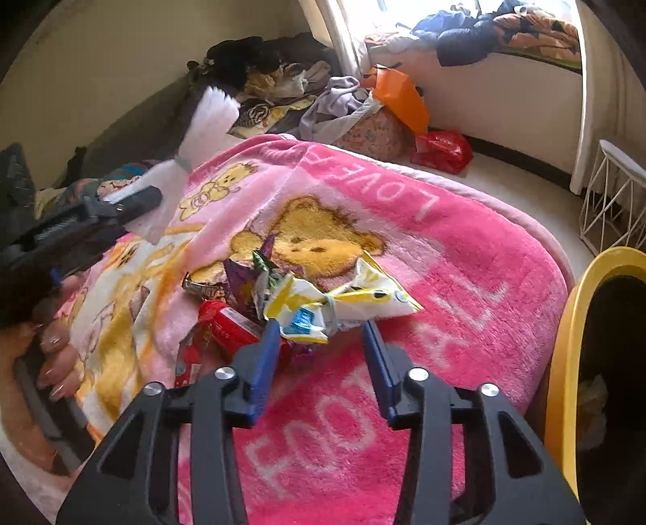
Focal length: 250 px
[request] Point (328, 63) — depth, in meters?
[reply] 1.303 meters.
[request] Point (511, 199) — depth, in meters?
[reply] 0.860 meters.
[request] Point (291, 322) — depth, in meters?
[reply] 0.147 meters.
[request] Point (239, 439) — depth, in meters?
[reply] 0.139 meters.
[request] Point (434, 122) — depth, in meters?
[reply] 1.247 meters.
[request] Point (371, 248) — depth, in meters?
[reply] 0.246 meters.
